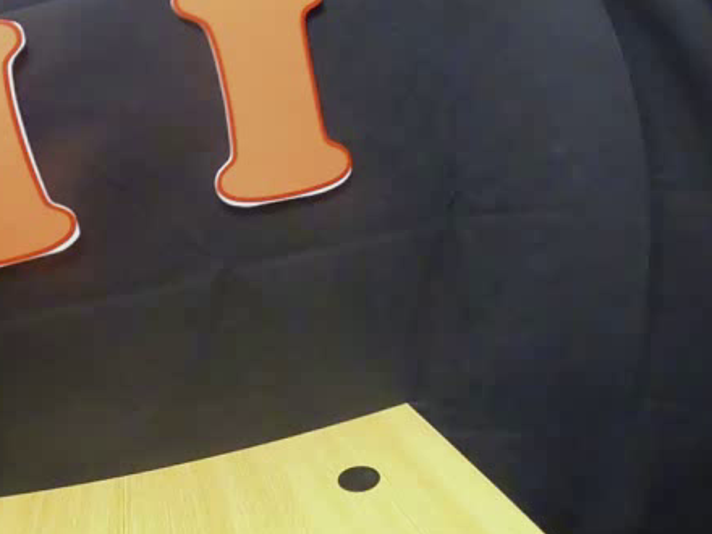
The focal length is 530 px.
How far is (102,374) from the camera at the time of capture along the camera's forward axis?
55.8cm

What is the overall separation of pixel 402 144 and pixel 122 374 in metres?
0.479

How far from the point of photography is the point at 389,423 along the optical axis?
74.9 cm

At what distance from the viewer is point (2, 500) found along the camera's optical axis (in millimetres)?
527

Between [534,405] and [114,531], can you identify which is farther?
[534,405]

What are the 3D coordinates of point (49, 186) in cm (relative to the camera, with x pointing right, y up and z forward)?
(-31.6, 10.7, 47.8)

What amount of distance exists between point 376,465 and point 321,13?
0.636 meters

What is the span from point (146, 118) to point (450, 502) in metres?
0.598

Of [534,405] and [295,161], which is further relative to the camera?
[534,405]

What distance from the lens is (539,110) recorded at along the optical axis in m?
0.668

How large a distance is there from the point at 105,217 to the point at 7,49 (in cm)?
24.8

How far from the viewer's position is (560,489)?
0.804 m

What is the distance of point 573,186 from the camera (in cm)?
68.0

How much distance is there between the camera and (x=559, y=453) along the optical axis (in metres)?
0.795

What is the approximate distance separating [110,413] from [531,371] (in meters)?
0.633

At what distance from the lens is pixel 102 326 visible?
21.41 inches

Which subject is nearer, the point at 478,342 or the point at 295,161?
the point at 295,161

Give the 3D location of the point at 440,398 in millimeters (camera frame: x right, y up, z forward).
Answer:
(144, -226, 798)

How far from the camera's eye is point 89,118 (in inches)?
18.96

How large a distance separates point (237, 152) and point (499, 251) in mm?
395

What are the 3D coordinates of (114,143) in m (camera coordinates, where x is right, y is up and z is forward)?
(-0.246, 0.158, 0.499)
